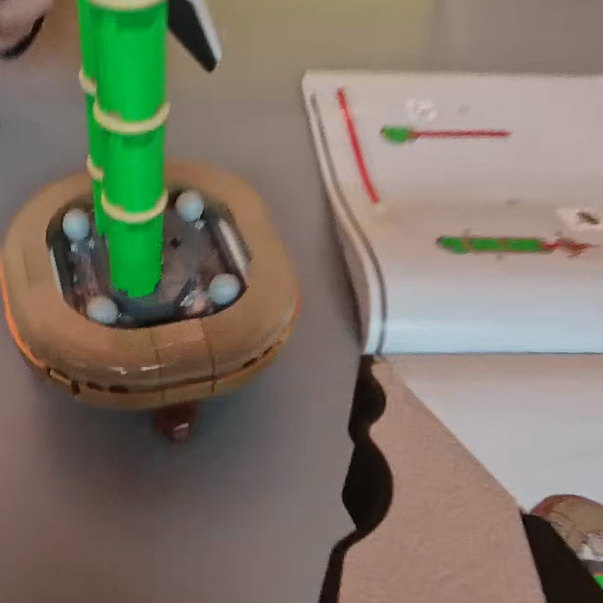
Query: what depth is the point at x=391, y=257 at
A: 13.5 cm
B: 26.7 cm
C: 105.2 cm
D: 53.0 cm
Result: B
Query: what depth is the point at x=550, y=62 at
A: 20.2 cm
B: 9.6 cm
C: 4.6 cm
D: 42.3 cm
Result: D
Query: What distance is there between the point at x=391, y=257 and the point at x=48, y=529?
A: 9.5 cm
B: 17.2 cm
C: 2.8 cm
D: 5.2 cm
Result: B
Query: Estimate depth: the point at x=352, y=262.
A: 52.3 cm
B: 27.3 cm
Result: B
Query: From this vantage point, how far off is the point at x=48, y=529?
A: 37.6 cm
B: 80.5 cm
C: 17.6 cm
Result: C
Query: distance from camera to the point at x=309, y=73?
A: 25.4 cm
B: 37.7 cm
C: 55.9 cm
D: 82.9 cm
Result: B
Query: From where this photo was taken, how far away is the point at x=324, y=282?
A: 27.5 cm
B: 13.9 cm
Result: A
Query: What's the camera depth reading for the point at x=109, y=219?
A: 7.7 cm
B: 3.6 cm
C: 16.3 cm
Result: C
